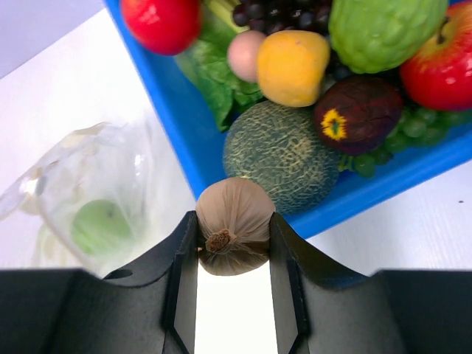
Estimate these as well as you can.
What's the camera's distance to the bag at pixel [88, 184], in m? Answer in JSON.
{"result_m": 0.499}
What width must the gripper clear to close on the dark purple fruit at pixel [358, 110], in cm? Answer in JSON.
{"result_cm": 6.5}
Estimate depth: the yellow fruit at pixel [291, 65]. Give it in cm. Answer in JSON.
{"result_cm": 22.2}
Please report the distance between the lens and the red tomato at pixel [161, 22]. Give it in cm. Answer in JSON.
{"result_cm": 27.3}
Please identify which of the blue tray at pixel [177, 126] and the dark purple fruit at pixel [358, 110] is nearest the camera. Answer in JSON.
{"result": "dark purple fruit"}
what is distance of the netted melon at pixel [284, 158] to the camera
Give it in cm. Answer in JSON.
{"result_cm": 24.4}
